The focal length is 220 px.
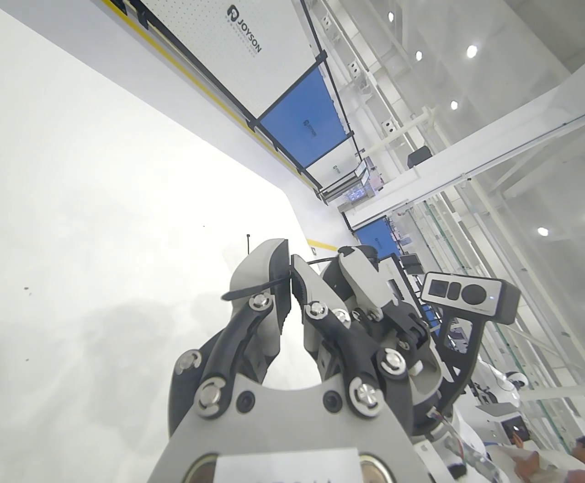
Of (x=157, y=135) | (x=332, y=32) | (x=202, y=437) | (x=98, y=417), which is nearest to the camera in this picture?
(x=202, y=437)

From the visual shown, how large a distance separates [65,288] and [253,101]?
2567 millimetres

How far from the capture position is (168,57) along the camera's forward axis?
1.61m

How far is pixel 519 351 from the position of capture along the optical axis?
3520 millimetres

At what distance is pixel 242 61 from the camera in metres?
1.83

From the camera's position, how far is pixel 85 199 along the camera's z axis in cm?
20.7

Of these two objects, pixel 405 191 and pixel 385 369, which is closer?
pixel 385 369

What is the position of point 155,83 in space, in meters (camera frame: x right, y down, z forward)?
(-0.897, -1.141, 1.354)

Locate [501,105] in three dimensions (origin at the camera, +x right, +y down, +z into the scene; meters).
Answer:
(2.887, -2.043, 2.695)

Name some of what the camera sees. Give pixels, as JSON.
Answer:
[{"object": "black zip tie", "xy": [247, 291]}]

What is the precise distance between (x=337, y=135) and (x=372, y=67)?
269.5cm

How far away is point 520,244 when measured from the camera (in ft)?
10.77

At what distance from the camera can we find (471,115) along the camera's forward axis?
3193 millimetres

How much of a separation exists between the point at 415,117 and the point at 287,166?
295.9cm

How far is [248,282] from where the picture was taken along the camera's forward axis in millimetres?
110

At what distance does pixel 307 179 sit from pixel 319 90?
1.35m

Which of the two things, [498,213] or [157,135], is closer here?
[157,135]

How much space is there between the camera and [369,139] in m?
3.99
